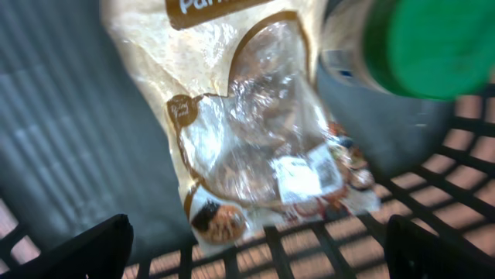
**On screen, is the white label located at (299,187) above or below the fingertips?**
above

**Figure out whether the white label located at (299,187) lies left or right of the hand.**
right

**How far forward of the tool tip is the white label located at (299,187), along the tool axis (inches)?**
3.2 in

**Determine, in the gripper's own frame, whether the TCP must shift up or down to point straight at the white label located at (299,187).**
down

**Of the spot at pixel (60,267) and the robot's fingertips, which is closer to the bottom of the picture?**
the spot at pixel (60,267)

